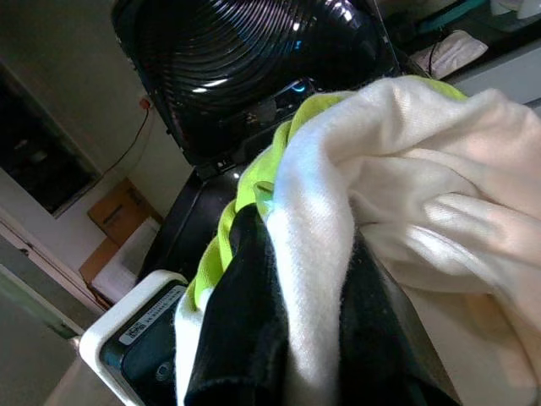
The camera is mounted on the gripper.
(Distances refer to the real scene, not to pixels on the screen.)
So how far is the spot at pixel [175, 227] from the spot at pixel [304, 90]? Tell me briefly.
approx 39.3 centimeters

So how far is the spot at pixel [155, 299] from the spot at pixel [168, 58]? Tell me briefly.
approx 67.7 centimeters

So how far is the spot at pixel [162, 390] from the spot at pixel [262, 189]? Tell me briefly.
approx 9.9 centimeters

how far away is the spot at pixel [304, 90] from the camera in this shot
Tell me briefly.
It's roughly 68.1 centimeters from the lens.

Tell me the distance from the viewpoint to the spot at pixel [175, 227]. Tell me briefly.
Approximately 73.7 centimeters.

